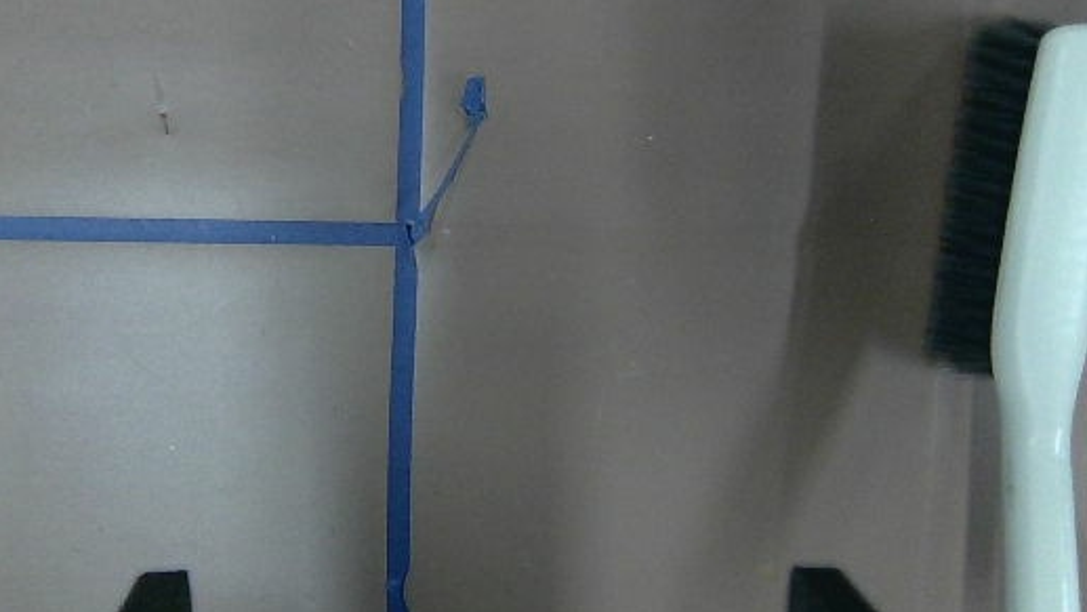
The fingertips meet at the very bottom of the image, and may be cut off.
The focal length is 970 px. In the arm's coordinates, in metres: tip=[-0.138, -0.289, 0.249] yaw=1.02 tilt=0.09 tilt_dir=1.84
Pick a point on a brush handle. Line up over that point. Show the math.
Brush handle: at (1039, 331)
Spot straight below the gripper: (419, 345)
Gap right in the image ≈ 0.235 m
Gap up in the image ≈ 0.007 m
Image right, in the arm's axes = (cos(yaw), sin(yaw)) = (cos(1.02), sin(1.02)) = (0.523, 0.852)
Image up, in the arm's axes = (-sin(yaw), cos(yaw)) = (-0.852, 0.523)
Move = gap right * image right + gap up * image up = 0.235 * (0.523, 0.852) + 0.007 * (-0.852, 0.523) = (0.117, 0.204) m
Target = tip + move = (-0.138, -0.289) + (0.117, 0.204) = (-0.021, -0.085) m
Length of the move = sqrt(0.117^2 + 0.204^2) = 0.235 m
Already lined up (within 0.02 m)? 0.235 >= 0.02, so no
